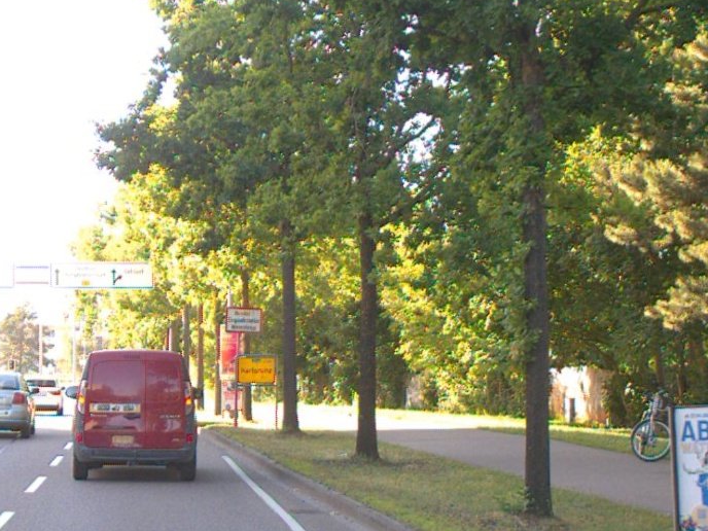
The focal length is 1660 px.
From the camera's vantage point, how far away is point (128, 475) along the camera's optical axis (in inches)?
926

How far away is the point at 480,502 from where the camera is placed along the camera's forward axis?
56.9 feet

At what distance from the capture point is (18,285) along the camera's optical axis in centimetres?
7810

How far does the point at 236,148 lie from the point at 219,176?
3.00 m

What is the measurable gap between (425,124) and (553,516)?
11018 millimetres

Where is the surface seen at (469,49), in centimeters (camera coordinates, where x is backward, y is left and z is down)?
(-1719, -116, -207)

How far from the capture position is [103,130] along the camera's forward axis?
35051 millimetres

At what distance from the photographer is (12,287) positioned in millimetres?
78478

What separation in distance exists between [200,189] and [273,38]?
14184mm

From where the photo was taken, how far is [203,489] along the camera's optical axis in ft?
69.5

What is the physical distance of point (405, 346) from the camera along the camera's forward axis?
232 ft

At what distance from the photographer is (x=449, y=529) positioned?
1409 cm

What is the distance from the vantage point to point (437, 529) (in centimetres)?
1431

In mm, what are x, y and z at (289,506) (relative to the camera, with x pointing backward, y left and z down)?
(-18487, 715, 2567)

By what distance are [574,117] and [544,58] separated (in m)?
3.34

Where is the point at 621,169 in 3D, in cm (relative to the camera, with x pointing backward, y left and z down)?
(-3718, -579, -197)
